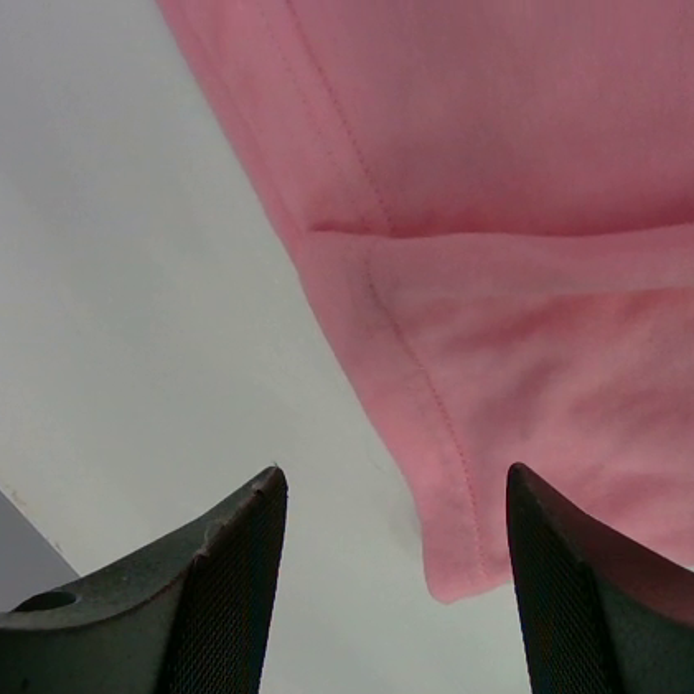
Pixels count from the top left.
The gripper tips — how far from the pink cloth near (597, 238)?

7.1 cm

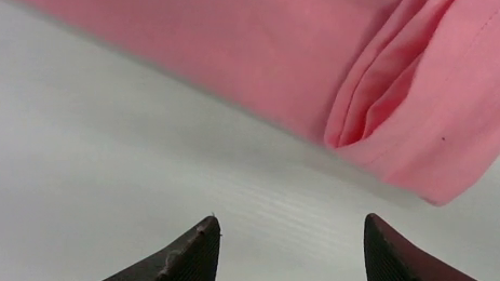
The gripper tips — how far from the pink cloth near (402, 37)?

8.7 cm

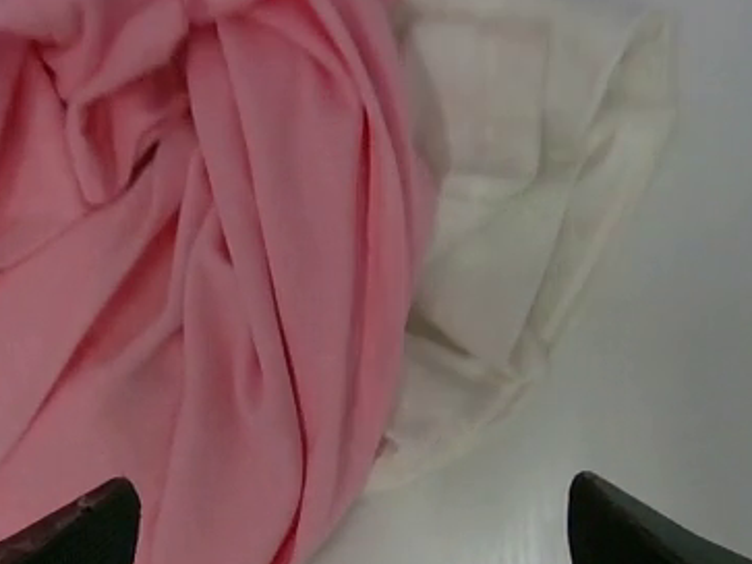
The gripper tips — how far from the pink cloth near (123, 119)?

16.3 cm

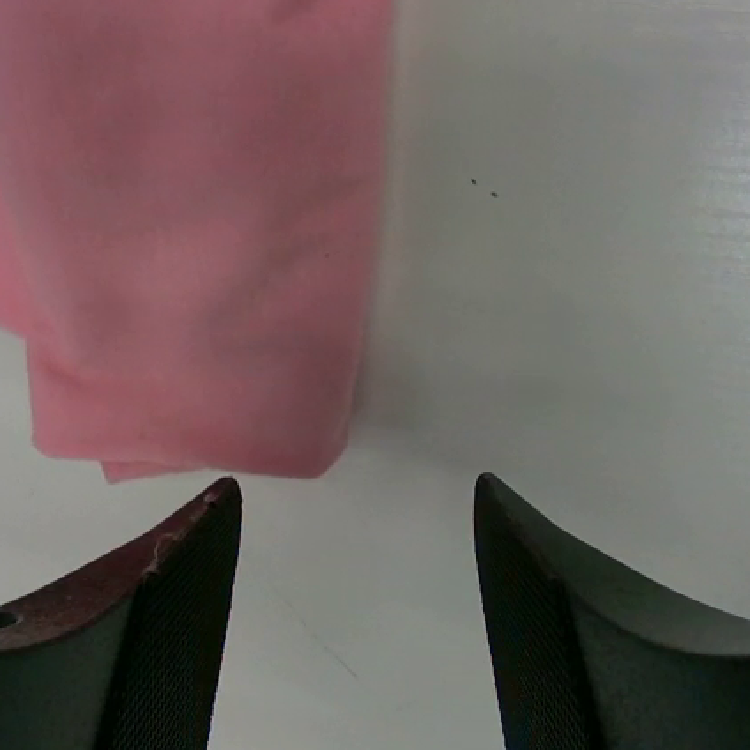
The gripper tips — how far from the pink cloth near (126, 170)?

8.1 cm

